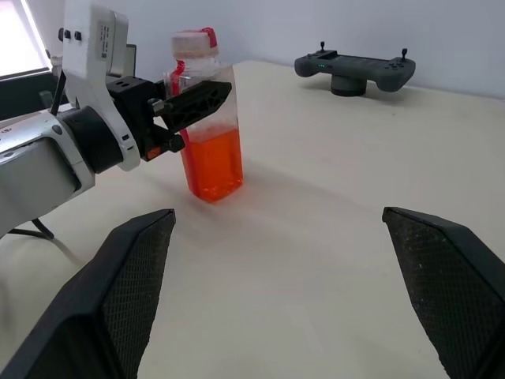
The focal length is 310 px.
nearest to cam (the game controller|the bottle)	The bottle
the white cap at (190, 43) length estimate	35 millimetres
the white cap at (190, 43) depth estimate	241 millimetres
